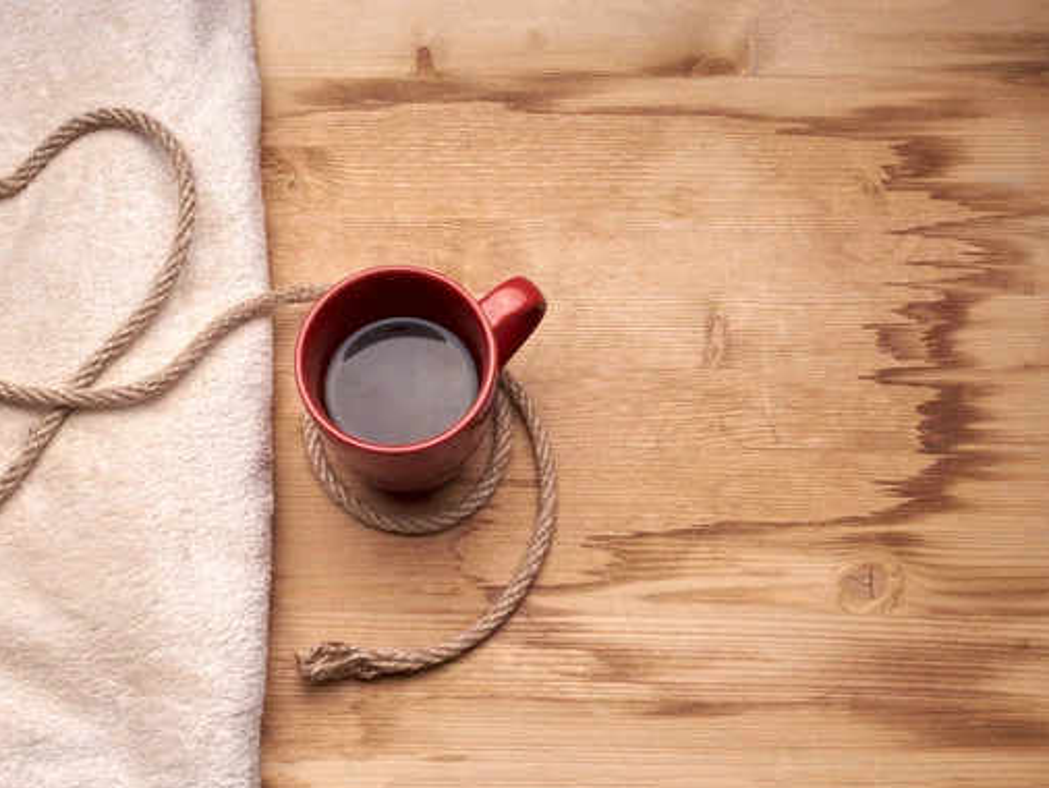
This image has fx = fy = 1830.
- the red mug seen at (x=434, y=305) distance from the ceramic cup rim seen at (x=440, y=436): 2.7 inches.
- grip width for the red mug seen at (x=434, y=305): 3.4 inches.
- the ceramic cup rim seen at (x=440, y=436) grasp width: 3.2 inches.
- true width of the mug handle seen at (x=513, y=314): 1.0 inches.
